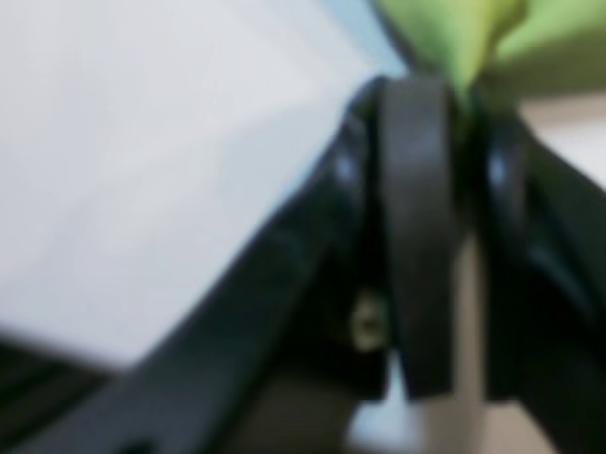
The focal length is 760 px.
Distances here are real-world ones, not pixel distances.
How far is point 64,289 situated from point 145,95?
0.104 ft

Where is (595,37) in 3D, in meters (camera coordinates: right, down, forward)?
(0.039, -0.026, 0.096)

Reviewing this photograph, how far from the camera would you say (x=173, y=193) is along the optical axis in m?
0.119

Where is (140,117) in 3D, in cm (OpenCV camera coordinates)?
(-2.3, -1.6, 11.8)

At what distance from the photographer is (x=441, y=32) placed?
10.0 cm

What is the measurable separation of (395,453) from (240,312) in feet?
0.175

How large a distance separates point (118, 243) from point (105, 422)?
0.195ft

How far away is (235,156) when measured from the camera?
0.381 ft

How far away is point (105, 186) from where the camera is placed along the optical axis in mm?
120

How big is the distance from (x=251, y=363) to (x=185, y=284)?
0.173 ft

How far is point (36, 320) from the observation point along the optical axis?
12.5 centimetres

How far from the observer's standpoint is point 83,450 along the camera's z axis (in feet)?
0.203

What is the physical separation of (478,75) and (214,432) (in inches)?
2.37

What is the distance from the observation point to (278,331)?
2.86 inches

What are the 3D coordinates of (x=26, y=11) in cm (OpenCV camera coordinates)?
(-3.9, -3.2, 11.9)

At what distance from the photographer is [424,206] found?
8.9 centimetres

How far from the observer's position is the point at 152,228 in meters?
0.120

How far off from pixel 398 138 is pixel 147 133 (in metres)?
0.043
